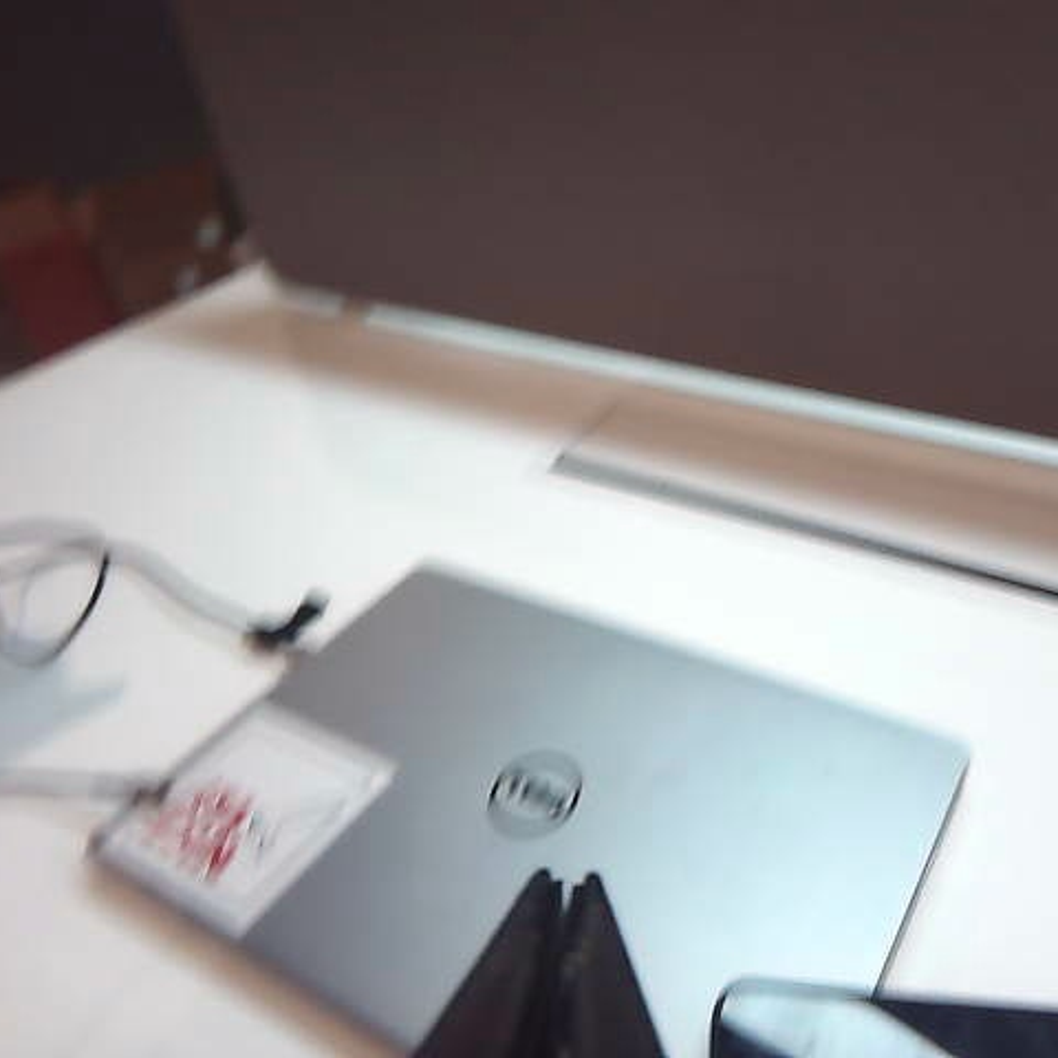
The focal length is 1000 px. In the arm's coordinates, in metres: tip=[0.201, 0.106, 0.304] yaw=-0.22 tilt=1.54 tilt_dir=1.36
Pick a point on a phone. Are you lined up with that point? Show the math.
Phone: pixel (768, 1019)
Spot straight below the gripper: below the image
Gap right in the image: about 0.033 m
Gap up in the image: about 0.141 m
Image right, in the arm's axes = (cos(yaw), sin(yaw)) = (cos(-0.22), sin(-0.22)) = (0.976, -0.218)
Image up, in the arm's axes = (-sin(yaw), cos(yaw)) = (0.218, 0.976)
Move = gap right * image right + gap up * image up = 0.033 * (0.976, -0.218) + 0.141 * (0.218, 0.976) = (0.063, 0.130) m
Target = tip + move = (0.201, 0.106) + (0.063, 0.130) = (0.264, 0.236) m
Distance to move = sqrt(0.063^2 + 0.130^2) = 0.144 m
Lined up (within 0.02 m)? 0.144 >= 0.02, so no
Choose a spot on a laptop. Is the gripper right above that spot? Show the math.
Laptop: pixel (479, 737)
Spot straight below the gripper: below the image
Gap right in the image: about -0.093 m
Gap up in the image: about 0.280 m
Image right, in the arm's axes = (cos(yaw), sin(yaw)) = (cos(-0.22), sin(-0.22)) = (0.976, -0.218)
Image up, in the arm's axes = (-sin(yaw), cos(yaw)) = (0.218, 0.976)
Move = gap right * image right + gap up * image up = -0.093 * (0.976, -0.218) + 0.280 * (0.218, 0.976) = (-0.030, 0.294) m
Target = tip + move = (0.201, 0.106) + (-0.030, 0.294) = (0.171, 0.400) m
Distance to move = sqrt((-0.030)^2 + 0.294^2) = 0.296 m
Lined up (within 0.02 m)? 0.296 >= 0.02, so no
